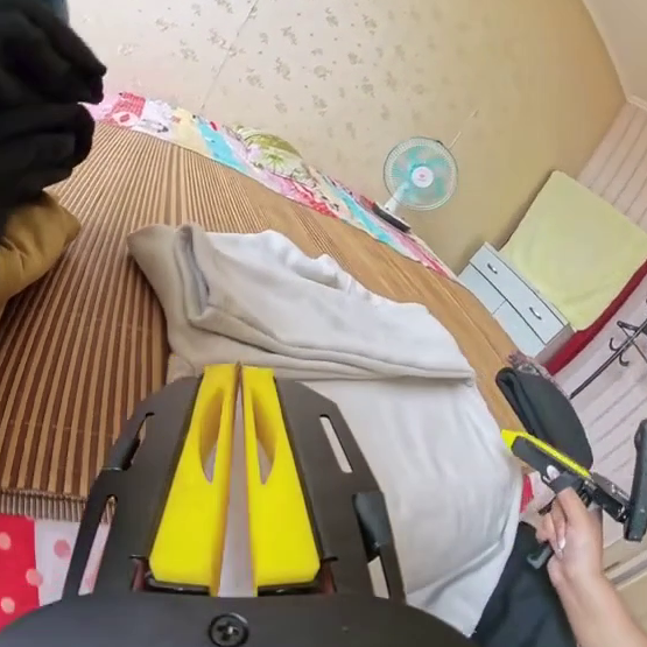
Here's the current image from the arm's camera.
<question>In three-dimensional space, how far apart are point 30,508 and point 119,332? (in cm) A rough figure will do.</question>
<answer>25 cm</answer>
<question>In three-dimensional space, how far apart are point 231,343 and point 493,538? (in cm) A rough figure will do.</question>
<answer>70 cm</answer>
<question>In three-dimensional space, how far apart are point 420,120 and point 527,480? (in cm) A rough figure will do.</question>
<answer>296 cm</answer>
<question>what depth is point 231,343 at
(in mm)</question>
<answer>421 mm</answer>
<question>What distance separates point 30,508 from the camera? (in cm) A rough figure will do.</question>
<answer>17 cm</answer>
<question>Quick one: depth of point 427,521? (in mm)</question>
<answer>469 mm</answer>
